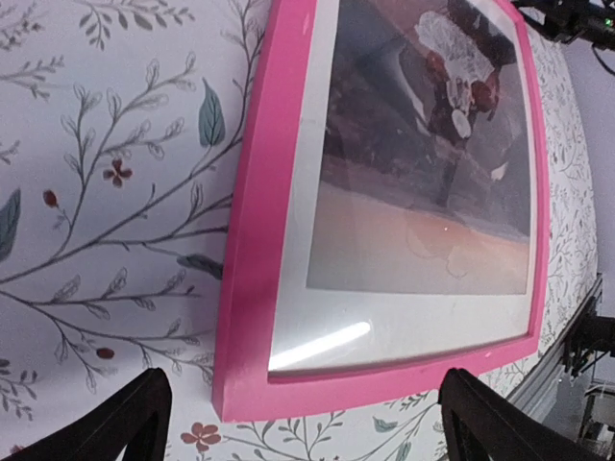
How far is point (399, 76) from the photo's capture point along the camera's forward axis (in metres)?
0.202

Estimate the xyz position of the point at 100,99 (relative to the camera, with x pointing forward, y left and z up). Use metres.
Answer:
(0.121, 0.092, 0.057)

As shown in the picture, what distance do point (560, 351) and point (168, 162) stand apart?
0.558 meters

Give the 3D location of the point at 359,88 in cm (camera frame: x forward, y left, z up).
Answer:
(18.4, -3.3, 8.3)

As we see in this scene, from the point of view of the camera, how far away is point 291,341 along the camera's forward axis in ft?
0.520

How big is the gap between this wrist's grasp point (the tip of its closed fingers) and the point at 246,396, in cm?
5.6

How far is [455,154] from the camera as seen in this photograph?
227 mm

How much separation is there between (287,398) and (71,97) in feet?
0.575

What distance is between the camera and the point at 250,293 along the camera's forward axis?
0.139 m

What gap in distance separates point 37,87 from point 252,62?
109 mm

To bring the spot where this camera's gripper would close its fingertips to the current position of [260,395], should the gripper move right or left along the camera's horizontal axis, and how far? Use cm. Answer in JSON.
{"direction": "left", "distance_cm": 2.1}

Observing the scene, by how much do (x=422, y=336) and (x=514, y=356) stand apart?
6.18 inches

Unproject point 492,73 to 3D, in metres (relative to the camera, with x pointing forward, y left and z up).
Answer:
(0.271, -0.191, 0.155)

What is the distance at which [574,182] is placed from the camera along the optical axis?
16.03 inches

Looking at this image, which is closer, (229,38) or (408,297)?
(229,38)

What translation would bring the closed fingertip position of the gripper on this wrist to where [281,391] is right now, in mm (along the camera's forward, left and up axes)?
(51, 12, -28)

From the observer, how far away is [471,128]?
24.2 cm

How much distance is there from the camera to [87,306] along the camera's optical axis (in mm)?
117

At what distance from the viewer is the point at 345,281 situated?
0.175m

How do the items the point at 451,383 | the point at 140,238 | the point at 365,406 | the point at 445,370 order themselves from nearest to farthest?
the point at 451,383
the point at 140,238
the point at 365,406
the point at 445,370

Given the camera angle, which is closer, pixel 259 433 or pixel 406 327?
pixel 259 433

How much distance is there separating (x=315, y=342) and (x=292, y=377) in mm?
23

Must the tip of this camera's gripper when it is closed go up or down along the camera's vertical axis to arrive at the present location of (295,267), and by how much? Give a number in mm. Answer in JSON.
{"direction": "up", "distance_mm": 31}

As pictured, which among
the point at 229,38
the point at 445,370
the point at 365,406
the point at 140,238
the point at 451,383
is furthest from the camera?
the point at 445,370

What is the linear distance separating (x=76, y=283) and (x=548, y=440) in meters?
0.168

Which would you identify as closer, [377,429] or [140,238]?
[140,238]

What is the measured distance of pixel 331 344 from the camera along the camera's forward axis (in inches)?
6.68
